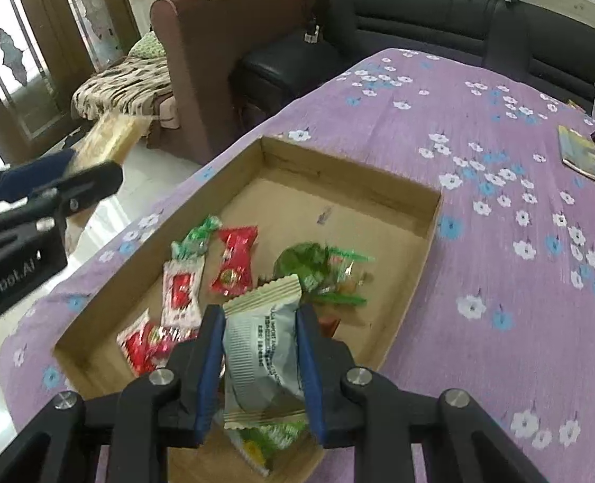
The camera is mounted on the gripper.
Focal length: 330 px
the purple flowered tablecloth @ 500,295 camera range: 23.9 centimeters
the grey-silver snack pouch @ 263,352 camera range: 10.5 centimeters
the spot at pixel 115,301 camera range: 24.1 centimeters
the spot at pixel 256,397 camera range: 10.2 centimeters
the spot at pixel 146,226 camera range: 31.5 centimeters
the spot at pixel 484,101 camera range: 44.1 centimeters
